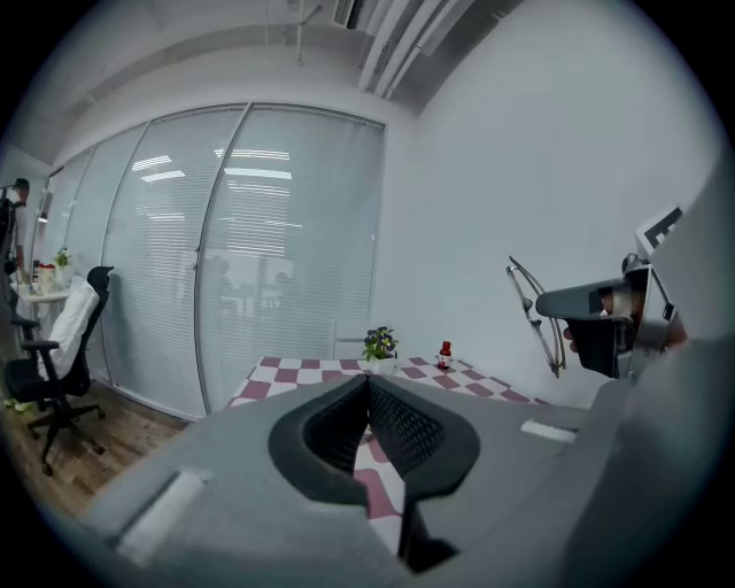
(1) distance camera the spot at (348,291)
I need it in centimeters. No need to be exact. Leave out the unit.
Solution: 103
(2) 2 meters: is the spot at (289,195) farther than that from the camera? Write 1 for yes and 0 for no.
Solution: 0
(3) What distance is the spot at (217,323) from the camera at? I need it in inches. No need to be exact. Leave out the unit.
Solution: 32
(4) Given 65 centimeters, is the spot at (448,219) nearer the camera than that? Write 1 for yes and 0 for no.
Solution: 0
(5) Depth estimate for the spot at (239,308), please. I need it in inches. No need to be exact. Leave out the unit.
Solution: 34
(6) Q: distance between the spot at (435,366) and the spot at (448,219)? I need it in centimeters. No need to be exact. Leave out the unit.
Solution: 72
